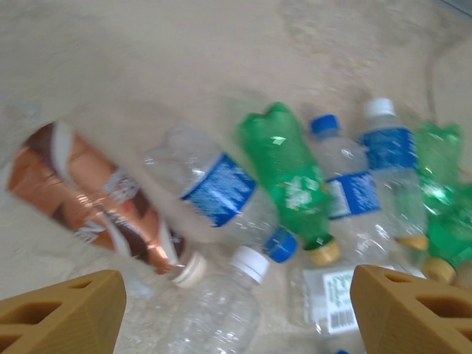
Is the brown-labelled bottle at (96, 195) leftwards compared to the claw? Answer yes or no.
Yes.

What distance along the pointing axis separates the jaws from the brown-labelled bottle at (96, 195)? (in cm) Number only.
9.8

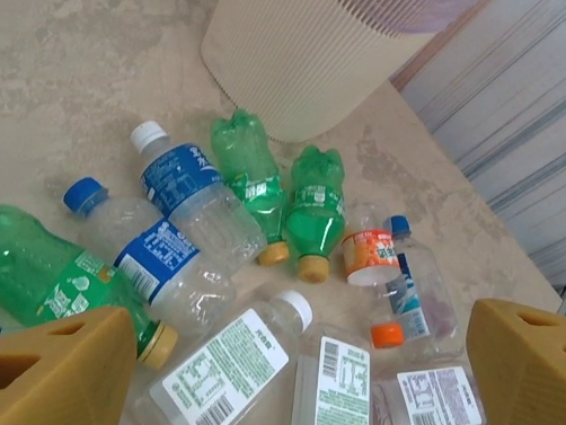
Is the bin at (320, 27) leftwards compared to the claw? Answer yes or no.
No.

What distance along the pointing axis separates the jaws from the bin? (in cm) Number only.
38.4

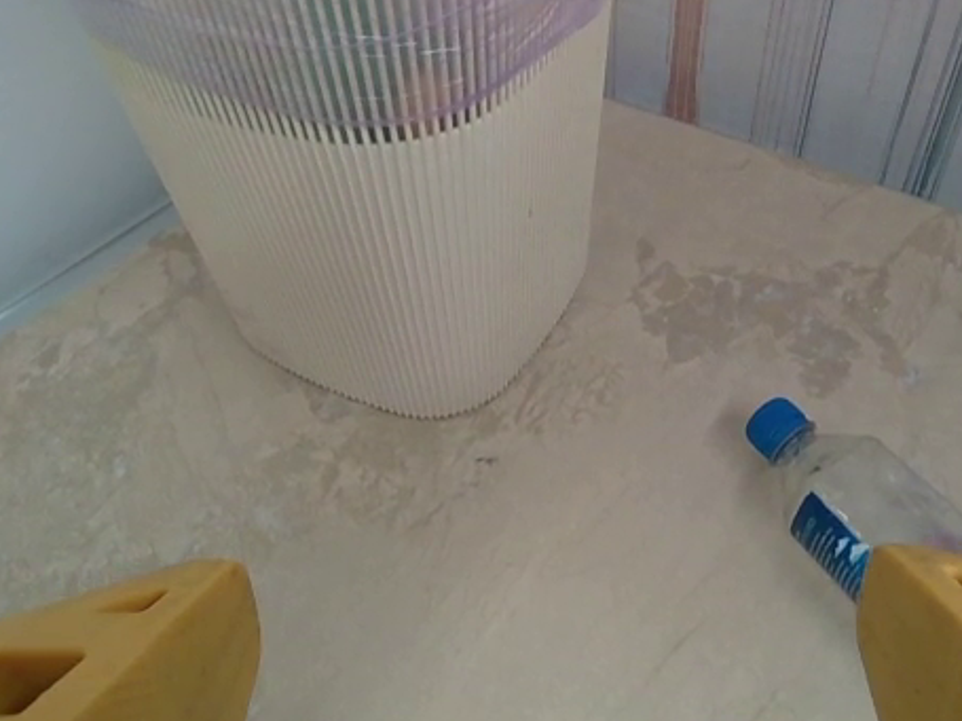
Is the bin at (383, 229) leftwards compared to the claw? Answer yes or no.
Yes.

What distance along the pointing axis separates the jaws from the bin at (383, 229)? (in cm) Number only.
27.4

